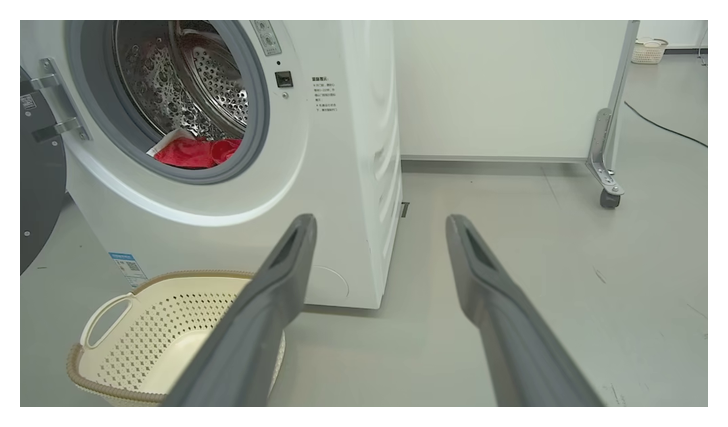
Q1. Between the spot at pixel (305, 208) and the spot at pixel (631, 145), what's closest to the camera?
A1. The spot at pixel (305, 208).

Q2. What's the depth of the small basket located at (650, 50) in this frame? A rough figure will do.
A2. Roughly 202 cm.

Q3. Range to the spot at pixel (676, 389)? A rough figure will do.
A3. Roughly 48 cm.

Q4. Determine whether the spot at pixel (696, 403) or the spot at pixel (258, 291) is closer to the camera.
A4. The spot at pixel (258, 291).

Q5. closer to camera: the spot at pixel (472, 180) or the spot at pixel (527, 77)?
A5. The spot at pixel (527, 77).

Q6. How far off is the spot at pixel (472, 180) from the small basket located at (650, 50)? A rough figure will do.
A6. Roughly 209 cm.

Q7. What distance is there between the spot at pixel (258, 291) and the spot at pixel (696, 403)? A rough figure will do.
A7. Roughly 68 cm.

